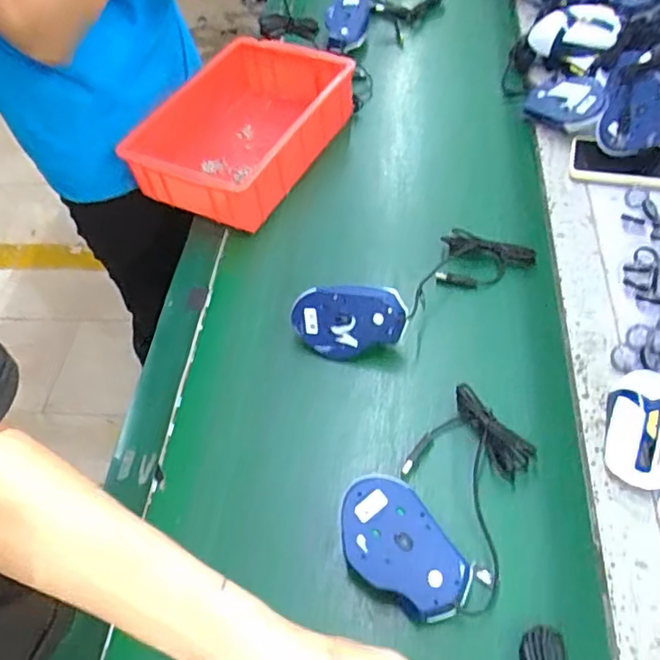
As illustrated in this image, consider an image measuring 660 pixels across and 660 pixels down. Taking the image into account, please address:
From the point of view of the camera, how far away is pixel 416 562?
46.4cm

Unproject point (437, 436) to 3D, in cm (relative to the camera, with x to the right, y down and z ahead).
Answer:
(10.2, 10.2, 55.7)

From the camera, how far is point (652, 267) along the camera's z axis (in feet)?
2.066

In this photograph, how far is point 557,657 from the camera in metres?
0.438

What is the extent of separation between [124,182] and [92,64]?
0.148 metres

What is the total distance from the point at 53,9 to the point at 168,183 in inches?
8.21

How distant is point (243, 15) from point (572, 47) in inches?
74.03

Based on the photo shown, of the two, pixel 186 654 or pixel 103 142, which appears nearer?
pixel 186 654

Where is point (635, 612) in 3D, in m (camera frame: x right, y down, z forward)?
(0.240, 0.221, 0.461)

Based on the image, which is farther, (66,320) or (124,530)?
(66,320)

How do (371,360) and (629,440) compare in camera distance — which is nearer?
(629,440)

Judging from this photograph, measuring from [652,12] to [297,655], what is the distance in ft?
2.855

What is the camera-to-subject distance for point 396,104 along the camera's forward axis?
2.881 feet

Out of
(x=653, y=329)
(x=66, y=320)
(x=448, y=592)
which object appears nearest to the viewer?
(x=448, y=592)

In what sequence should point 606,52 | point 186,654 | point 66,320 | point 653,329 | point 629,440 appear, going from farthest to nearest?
point 66,320
point 606,52
point 653,329
point 629,440
point 186,654

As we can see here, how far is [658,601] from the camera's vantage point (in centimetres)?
46.2

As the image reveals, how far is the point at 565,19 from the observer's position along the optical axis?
0.802 meters

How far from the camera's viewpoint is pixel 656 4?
0.772 m

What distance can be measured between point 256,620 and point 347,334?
13.17 inches

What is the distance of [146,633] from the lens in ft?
1.068

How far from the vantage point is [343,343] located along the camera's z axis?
0.614m

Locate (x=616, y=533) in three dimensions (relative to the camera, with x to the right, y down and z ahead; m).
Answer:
(0.242, 0.172, 0.496)

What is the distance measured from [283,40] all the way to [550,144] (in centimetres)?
39.9
